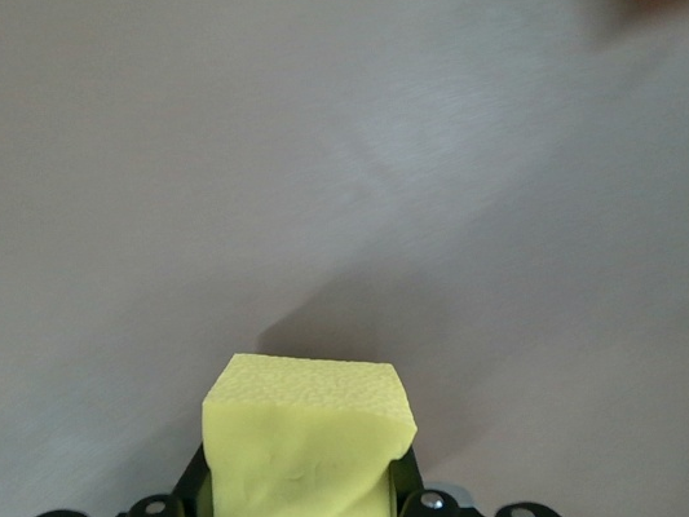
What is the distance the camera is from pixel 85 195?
0.201m

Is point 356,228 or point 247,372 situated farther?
point 356,228

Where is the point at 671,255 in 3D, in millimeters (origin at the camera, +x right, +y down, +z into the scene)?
(136, -1, 208)

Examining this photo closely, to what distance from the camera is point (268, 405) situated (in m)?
0.137

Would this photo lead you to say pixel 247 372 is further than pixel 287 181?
No

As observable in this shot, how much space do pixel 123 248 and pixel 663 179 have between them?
224 millimetres

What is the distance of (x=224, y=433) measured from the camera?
0.135 m

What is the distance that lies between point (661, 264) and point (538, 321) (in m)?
0.057

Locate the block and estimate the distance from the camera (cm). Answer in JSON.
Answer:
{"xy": [304, 459], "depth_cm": 13.5}

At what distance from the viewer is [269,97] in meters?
0.204

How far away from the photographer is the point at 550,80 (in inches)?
8.17

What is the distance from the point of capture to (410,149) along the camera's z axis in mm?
205

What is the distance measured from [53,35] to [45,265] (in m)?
0.093

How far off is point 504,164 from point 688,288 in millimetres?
93

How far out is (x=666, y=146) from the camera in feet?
0.685

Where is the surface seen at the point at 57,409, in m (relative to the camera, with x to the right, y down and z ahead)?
(-0.117, 0.061, 0.199)

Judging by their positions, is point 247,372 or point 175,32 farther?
point 175,32

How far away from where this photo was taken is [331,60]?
205mm
